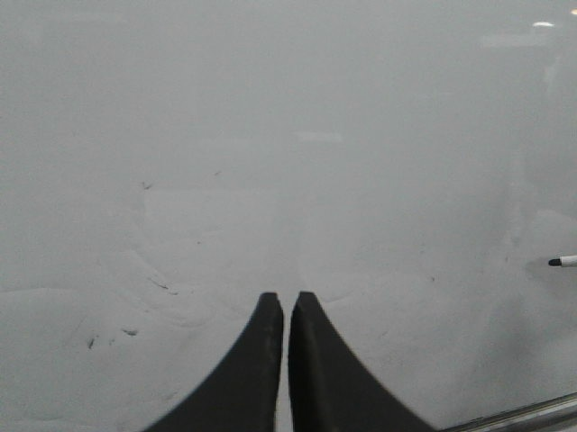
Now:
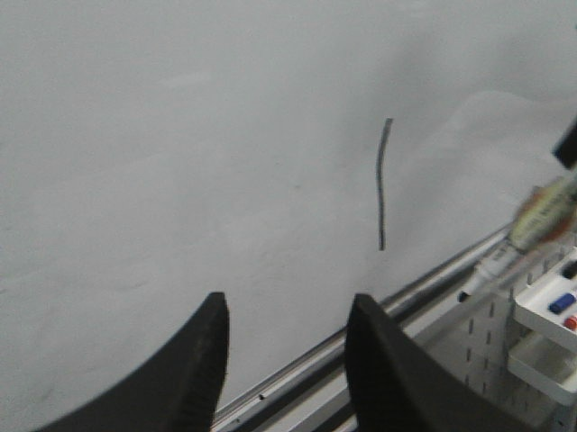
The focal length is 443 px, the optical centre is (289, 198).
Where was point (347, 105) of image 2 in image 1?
[502, 218]
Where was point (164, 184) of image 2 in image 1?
[323, 243]
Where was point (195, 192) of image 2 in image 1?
[344, 258]
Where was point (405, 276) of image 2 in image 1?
[501, 402]
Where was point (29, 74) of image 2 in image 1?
[260, 125]
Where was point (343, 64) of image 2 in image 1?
[511, 179]
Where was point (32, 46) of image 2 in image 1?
[271, 104]
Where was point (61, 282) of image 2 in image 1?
[214, 303]
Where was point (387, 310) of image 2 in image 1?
[473, 431]
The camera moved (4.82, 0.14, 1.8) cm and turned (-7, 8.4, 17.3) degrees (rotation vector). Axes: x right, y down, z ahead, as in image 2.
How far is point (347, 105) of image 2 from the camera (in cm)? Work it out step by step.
Same point in image 1: (502, 218)
Lens distortion: small
Without the rotation = (502, 218) rotated by (7, -8.4, -17.3) degrees = (418, 113)
Disparity in x = 418 − 347 = 71 px
Pixels from centre = 418 − 289 = 129 px
Depth = (focal length × move right − pixels from centre × move ahead) / disparity = (443 × 4.82 − 129 × 1.8) / 71 = (2135.26 − 232.2) / 71 = 1903.06 / 71 = 26.8 cm
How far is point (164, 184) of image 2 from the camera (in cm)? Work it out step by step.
Same point in image 1: (323, 243)
Lens distortion: small
Without the rotation = (323, 243) rotated by (7, -8.4, -17.3) degrees = (263, 187)
Disparity in x = 263 − 164 = 99 px
Pixels from centre = 263 − 289 = -26 px
Depth = (focal length × move right − pixels from centre × move ahead) / disparity = (443 × 4.82 − (-26) × 1.8) / 99 = (2135.26 − (-46.8)) / 99 = 2182.06 / 99 = 22.0 cm
